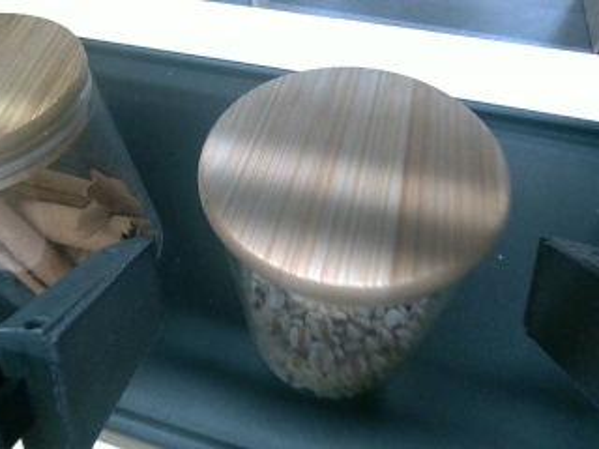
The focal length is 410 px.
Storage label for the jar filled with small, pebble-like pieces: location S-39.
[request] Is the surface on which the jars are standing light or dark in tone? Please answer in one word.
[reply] Dark
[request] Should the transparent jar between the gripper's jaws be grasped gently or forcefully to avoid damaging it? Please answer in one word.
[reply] Gently
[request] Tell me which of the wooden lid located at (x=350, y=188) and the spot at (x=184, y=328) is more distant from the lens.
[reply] the spot at (x=184, y=328)
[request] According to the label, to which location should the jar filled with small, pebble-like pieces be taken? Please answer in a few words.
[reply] Location S-39
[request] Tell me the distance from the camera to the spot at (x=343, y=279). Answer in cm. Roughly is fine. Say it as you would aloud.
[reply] seven centimetres
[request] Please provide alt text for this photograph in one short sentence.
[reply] Two clear jars with wood-grain lids are seen from above, near the jaws of a gripper.
